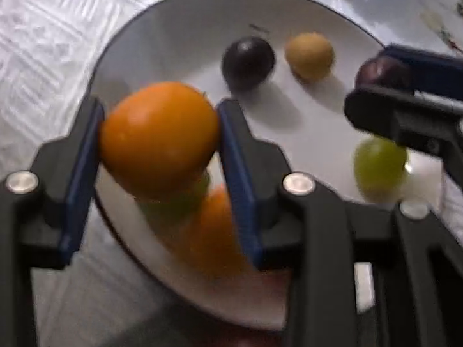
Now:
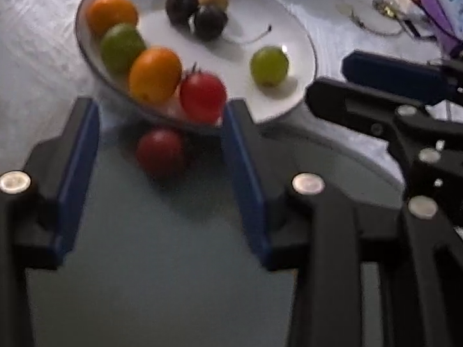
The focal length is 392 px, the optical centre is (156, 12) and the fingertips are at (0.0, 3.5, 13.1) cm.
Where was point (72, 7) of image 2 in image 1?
[71, 69]
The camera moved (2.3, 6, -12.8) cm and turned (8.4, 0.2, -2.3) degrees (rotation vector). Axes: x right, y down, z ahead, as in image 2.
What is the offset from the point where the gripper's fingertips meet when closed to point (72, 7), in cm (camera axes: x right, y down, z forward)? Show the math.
Same point in image 1: (71, 69)
Lens distortion: small
With the camera's turn undone = (71, 69) rotated by (-8.4, -0.2, 2.3) degrees = (63, 126)
Disparity in y = 126 - 7 = 119 px
Pixels from centre = 126 - 12 = 114 px
Depth = (focal length * move down - pixels from centre * move ahead) / disparity = (392 * 6 - 114 * (-12.8)) / 119 = (2352 - (-1459.2)) / 119 = 3811.2 / 119 = 32.0 cm
Right of the camera = (x - centre x) * depth / focal length = (72 - 156) * 32.0 / 392 = -6.9 cm
Down from the camera = (y - centre y) * depth / focal length = (7 - 12) * 32.0 / 392 = -0.4 cm
Offset = (right, down, depth) - fingertips = (-6.9, -0.4, 32.0) - (0.0, 3.5, 13.1) = (-6.9, -3.9, 18.9) cm
Between the fingers? no
